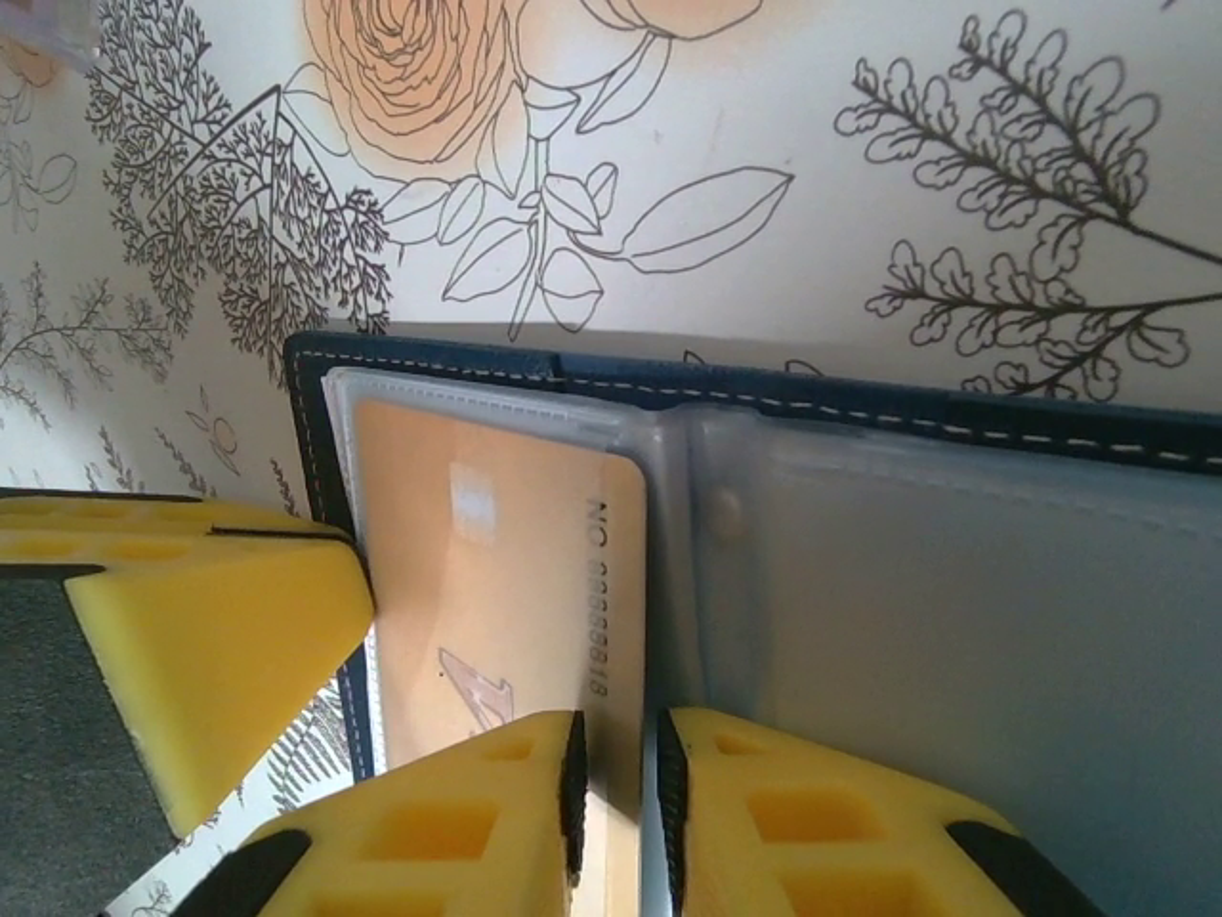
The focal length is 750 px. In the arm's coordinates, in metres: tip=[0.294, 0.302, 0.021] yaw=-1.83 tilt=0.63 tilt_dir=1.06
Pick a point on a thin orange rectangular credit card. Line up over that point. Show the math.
Thin orange rectangular credit card: at (478, 554)
Where the gripper would land: (626, 742)
Error right in the image ≈ -0.027 m
Error up in the image ≈ 0.019 m
Image right, in the arm's axes = (cos(yaw), sin(yaw)) = (cos(-1.83), sin(-1.83)) = (-0.256, -0.967)
Image up, in the arm's axes = (-sin(yaw), cos(yaw)) = (0.967, -0.256)
Move = error right × image right + error up × image up = -0.027 × (-0.256, -0.967) + 0.019 × (0.967, -0.256) = (0.025, 0.021) m
New position = tip + move = (0.294, 0.302) + (0.025, 0.021) = (0.319, 0.323) m
Distance to move = √(0.025² + 0.021²) = 0.033 m
Lined up before moving (within 0.02 m)? 0.033 ≥ 0.02, so no
